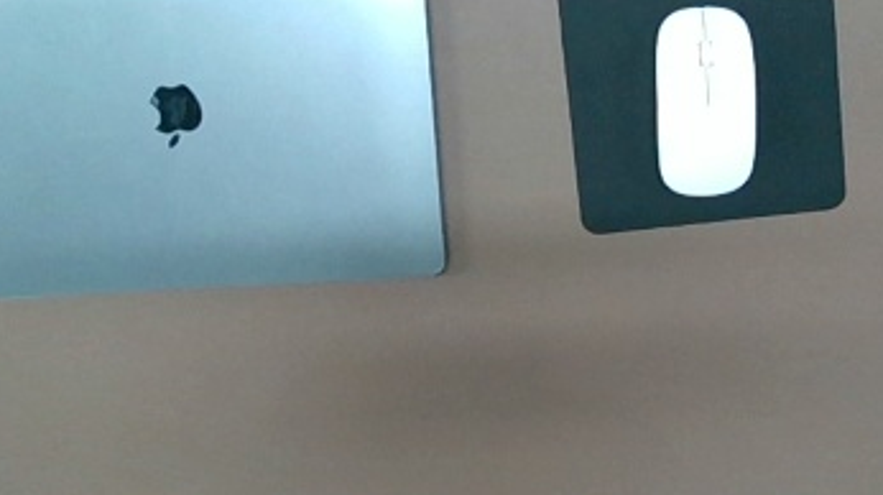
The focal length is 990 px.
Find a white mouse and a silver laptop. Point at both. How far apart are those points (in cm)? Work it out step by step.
White mouse: at (703, 42), depth ≈ 58.5 cm
Silver laptop: at (182, 110), depth ≈ 59.0 cm
Gap in the image plane ≈ 31.3 cm
Depth gap = 59.0 − 58.5 = 0.5 cm
Total distance = √(gap in the image plane² + depth gap²) = √(31.3² + 0.5²) = 31.3 cm
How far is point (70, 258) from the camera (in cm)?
60.8
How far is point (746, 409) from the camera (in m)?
0.63
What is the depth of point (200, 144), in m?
0.59
